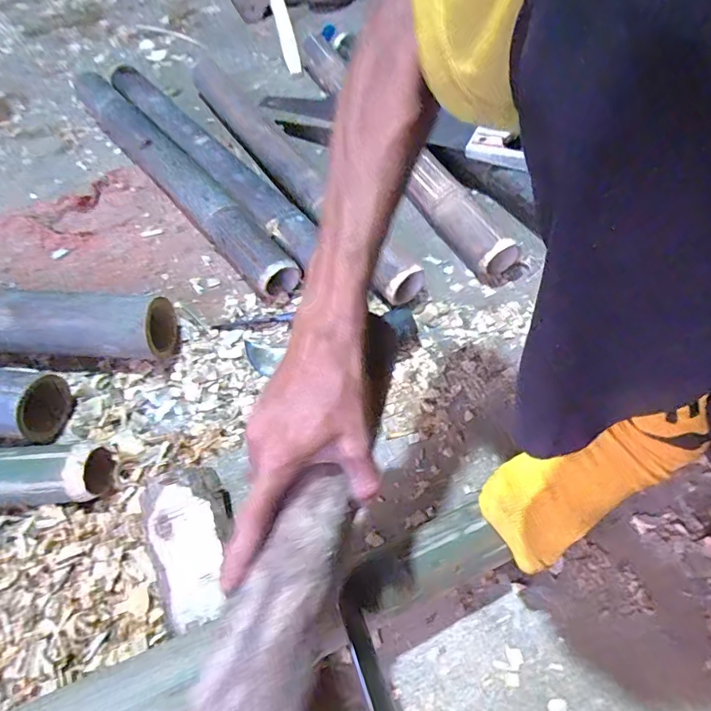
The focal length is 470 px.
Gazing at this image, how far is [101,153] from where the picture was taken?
0.825 m

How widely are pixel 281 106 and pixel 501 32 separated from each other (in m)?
0.658

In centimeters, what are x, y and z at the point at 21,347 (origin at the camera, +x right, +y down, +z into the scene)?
(-38.7, -1.0, 54.6)

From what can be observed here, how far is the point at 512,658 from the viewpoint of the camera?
1.355ft

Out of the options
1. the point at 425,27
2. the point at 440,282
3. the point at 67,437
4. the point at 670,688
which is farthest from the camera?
the point at 440,282

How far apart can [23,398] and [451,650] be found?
47.8 cm

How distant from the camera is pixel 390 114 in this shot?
11.21 inches

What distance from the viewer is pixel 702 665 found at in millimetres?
405

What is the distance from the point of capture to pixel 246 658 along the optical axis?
0.851ft

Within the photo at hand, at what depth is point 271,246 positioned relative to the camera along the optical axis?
60.7 centimetres

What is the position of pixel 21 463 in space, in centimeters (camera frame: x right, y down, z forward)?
(-31.3, 10.1, 44.3)

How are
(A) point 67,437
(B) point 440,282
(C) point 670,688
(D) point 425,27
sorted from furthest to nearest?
(B) point 440,282, (A) point 67,437, (C) point 670,688, (D) point 425,27

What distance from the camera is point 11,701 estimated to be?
0.382 metres

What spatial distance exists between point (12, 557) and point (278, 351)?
32.3 centimetres

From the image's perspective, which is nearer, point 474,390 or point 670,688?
point 670,688

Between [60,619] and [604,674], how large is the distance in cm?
47.4

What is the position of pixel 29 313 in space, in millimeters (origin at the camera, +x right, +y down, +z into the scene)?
(-366, -47, 530)

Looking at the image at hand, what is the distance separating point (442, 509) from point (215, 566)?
224mm

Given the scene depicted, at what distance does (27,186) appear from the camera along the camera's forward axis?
2.540 ft

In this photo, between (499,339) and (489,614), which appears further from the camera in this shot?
(499,339)

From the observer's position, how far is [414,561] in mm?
385

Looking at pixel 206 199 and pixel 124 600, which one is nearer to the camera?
pixel 124 600

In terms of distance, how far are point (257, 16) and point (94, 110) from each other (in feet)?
1.335
